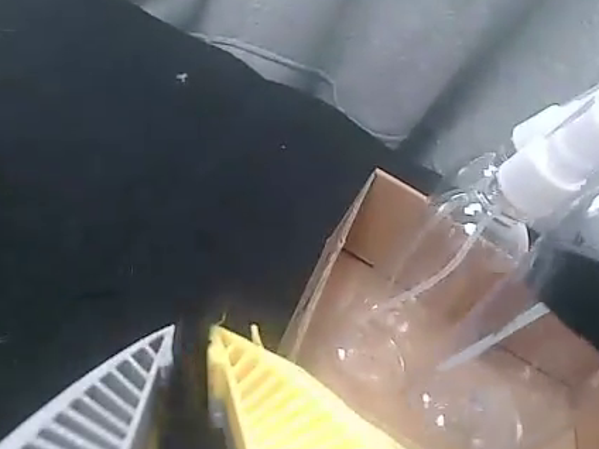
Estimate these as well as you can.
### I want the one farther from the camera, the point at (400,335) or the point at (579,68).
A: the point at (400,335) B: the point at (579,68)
B

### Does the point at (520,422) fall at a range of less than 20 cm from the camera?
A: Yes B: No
B

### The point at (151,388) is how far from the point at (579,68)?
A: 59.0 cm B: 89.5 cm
A

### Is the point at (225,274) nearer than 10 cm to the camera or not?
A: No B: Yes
A

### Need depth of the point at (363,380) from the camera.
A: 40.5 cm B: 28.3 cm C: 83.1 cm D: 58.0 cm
B

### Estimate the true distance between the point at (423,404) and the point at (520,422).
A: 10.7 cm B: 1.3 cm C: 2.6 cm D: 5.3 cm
D

